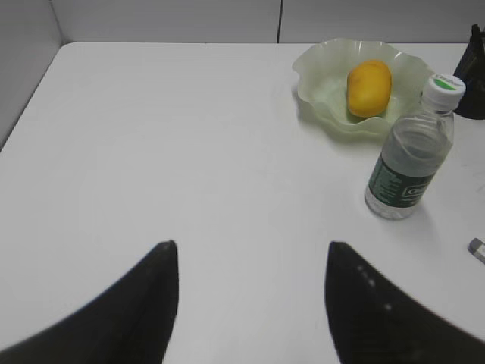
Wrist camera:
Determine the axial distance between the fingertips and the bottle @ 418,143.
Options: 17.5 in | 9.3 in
9.3 in
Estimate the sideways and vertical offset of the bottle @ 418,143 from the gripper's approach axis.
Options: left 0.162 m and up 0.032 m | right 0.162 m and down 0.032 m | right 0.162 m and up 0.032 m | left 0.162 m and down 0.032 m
right 0.162 m and down 0.032 m
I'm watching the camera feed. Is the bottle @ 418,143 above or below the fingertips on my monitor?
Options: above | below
above
